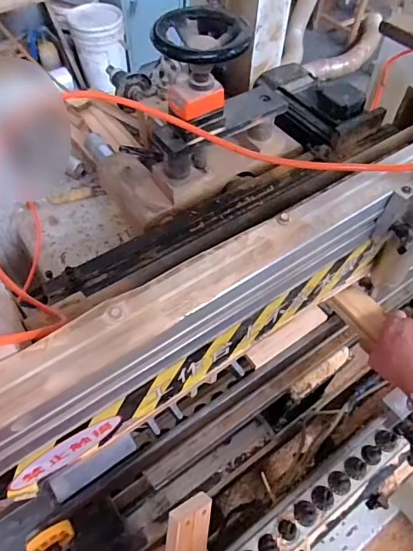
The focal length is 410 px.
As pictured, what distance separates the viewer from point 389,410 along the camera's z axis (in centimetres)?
51.7

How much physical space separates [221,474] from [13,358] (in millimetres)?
720

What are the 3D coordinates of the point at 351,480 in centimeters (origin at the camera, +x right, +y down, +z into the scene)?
(20.2, 28.5, 58.0)

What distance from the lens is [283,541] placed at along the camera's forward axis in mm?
537

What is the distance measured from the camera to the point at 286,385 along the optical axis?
691mm

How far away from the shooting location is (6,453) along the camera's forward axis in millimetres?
310

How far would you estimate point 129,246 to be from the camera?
60.2cm

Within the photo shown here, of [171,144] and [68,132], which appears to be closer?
[171,144]

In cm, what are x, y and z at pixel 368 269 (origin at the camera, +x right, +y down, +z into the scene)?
(21.1, -0.8, 54.0)

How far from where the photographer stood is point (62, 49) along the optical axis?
2.400 m

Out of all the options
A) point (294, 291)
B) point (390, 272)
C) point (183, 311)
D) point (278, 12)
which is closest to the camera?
point (183, 311)

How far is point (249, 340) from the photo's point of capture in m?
0.458

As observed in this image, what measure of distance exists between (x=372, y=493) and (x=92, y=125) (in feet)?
2.914

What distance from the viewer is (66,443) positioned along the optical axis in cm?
36.3

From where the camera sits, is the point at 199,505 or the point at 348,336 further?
the point at 348,336

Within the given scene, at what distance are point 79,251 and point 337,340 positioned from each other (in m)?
0.499

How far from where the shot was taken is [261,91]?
65.7cm

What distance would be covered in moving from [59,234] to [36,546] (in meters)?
0.527

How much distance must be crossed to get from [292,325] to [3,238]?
0.641 m

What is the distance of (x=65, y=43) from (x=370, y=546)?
2.727m

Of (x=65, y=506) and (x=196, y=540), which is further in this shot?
(x=65, y=506)

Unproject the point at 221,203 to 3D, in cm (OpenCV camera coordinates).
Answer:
(2.3, -11.2, 64.6)

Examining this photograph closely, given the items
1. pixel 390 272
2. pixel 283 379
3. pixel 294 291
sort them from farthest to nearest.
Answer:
pixel 283 379
pixel 390 272
pixel 294 291
